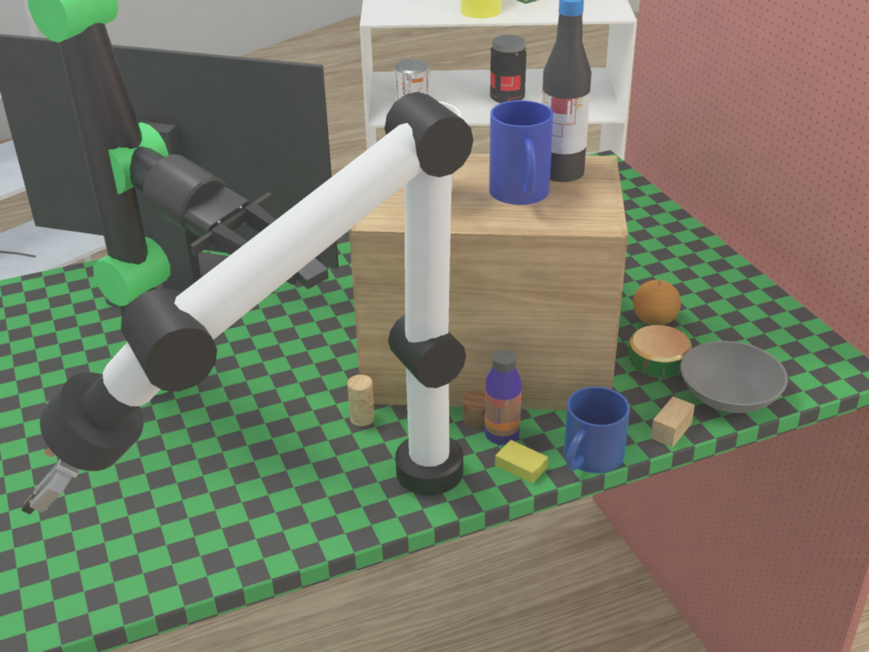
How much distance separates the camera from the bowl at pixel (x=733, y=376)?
1.51 meters

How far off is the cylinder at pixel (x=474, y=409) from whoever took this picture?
1.42 meters

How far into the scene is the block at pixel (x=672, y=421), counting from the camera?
1.39 meters

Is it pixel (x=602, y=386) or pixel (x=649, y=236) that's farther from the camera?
pixel (x=649, y=236)

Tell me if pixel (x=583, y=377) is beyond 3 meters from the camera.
nope

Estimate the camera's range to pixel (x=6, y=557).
1.26 meters

